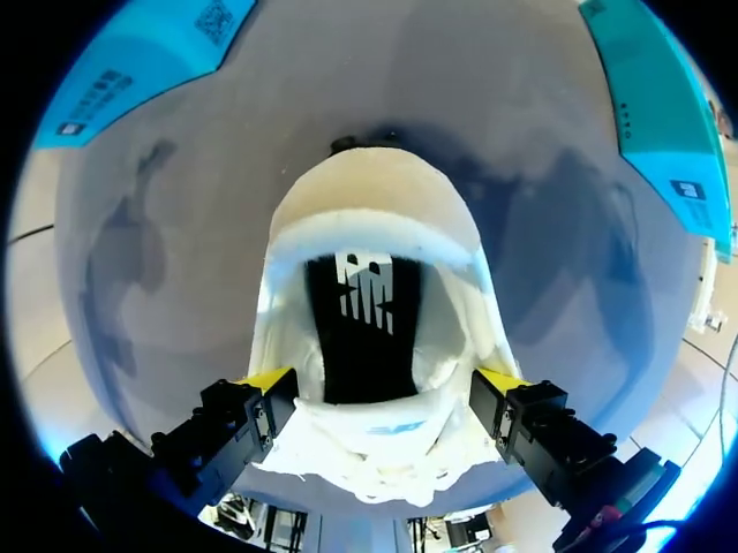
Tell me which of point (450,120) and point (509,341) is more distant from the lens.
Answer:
Point (509,341)
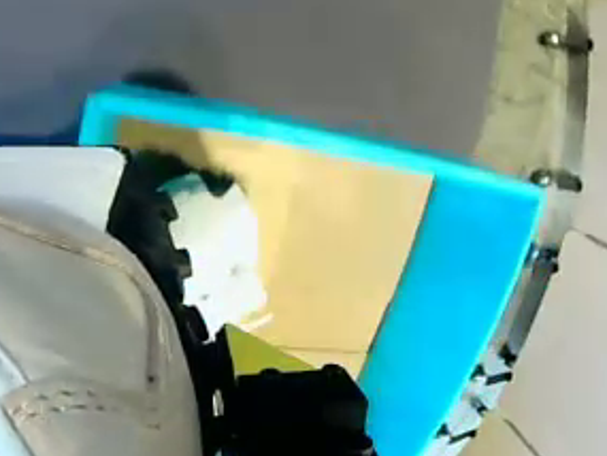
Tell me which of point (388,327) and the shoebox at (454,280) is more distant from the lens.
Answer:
Point (388,327)
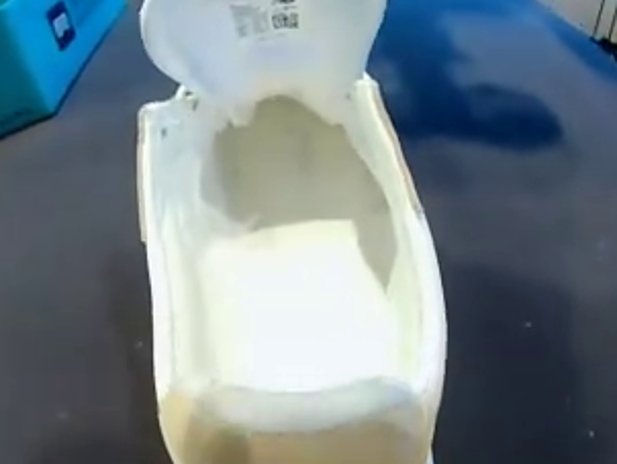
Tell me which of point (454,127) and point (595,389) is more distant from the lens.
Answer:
Point (454,127)
